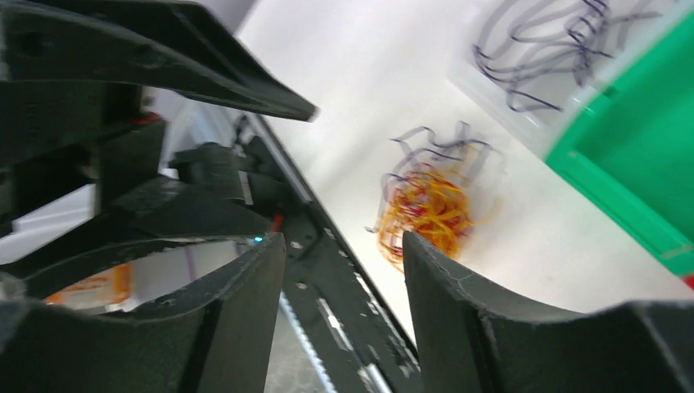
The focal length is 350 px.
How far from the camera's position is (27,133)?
0.128 m

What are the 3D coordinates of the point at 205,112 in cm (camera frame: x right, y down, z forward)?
(-24.3, -14.9, 61.6)

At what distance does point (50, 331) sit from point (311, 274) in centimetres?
42.7

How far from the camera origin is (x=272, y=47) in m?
0.535

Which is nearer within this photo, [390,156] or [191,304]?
[191,304]

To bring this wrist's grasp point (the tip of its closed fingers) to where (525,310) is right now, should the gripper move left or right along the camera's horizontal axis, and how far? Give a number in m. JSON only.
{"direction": "right", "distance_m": 0.036}

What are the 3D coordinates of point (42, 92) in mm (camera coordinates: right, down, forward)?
(-109, -38, 126)

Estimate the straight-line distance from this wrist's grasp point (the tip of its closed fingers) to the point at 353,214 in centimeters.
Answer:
28.2

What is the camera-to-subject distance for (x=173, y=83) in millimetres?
139

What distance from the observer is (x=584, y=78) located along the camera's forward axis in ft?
0.989

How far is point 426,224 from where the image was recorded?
1.065 feet

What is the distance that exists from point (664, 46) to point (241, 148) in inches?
19.11

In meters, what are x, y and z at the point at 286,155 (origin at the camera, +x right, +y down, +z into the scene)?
(-0.084, -0.059, 0.502)

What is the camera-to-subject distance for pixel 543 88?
32.1 centimetres

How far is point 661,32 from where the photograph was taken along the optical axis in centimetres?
21.7

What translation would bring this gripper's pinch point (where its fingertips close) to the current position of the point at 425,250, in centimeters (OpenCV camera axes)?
(2.8, 0.1, -3.4)

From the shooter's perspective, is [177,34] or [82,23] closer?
[82,23]

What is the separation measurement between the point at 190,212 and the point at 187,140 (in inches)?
19.49

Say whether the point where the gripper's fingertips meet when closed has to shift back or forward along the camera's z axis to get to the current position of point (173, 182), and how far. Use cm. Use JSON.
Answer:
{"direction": "forward", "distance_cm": 6.9}

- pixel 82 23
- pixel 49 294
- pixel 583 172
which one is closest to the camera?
pixel 82 23

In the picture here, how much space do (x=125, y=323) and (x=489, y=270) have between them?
343 mm

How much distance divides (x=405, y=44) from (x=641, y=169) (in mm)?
259

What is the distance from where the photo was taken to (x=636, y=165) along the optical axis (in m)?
0.279

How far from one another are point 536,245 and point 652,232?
87 millimetres

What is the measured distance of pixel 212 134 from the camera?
0.601 meters

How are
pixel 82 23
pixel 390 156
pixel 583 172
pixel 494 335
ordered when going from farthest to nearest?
pixel 390 156
pixel 583 172
pixel 82 23
pixel 494 335
